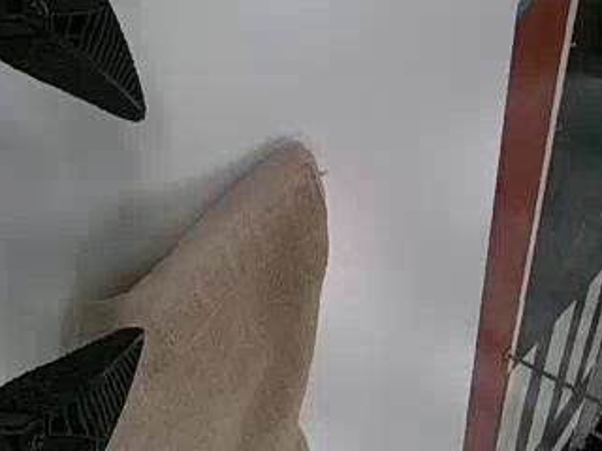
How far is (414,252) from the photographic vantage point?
43.0 centimetres

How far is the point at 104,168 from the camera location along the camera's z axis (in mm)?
213

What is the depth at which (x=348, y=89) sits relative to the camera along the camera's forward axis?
1.000 feet

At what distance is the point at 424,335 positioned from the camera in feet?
1.64

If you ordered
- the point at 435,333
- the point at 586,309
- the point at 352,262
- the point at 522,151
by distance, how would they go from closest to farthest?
the point at 352,262, the point at 435,333, the point at 522,151, the point at 586,309

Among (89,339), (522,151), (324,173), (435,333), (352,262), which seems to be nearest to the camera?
(89,339)

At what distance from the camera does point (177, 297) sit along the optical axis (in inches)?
9.81

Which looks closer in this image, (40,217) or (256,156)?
(40,217)

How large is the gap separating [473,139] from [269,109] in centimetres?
27.3

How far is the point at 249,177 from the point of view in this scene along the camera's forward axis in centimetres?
26.8

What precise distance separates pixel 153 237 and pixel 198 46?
0.11 metres

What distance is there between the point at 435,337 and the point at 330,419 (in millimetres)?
183

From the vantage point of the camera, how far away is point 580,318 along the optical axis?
467.3 centimetres

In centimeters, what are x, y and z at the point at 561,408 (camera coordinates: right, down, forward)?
(342.5, 241.3, 526.4)

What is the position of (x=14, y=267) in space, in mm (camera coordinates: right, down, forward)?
(-141, 21, 200)

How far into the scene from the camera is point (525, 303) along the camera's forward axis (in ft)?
10.74

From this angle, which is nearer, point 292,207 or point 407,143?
point 292,207

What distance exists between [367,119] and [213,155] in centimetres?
13.9

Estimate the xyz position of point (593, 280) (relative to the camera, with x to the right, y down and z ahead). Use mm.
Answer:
(3356, 637, 4587)

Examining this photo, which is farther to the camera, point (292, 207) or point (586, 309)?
point (586, 309)

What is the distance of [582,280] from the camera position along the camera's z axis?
4260 millimetres

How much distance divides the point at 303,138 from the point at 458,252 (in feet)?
0.96

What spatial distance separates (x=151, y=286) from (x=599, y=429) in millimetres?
9504
